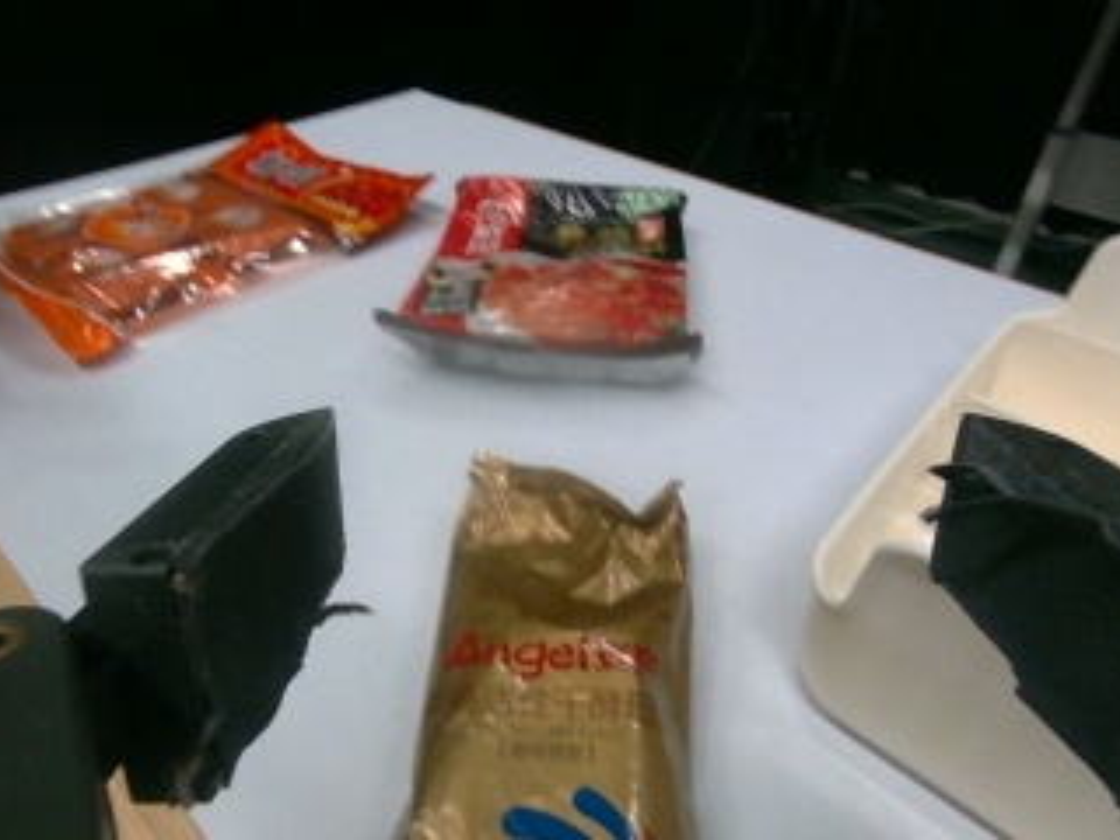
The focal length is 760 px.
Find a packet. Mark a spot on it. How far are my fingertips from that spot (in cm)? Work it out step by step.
Where the fingertips would meet: pixel (621, 463), depth: about 11.2 cm
Packet: pixel (554, 708), depth: about 20.4 cm
Forward = object depth - fingertip depth = 20.4 - 11.2 = 9.2 cm
Right of the fingertips: about -1.1 cm
Down from the fingertips: about 7.2 cm
Straight-line distance = sqrt(forward^2 + right^2 + down^2) = sqrt(9.2^2 + (-1.1)^2 + 7.2^2) = 11.7 cm
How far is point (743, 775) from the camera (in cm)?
22.5
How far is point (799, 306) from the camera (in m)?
0.44
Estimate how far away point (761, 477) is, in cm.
32.6
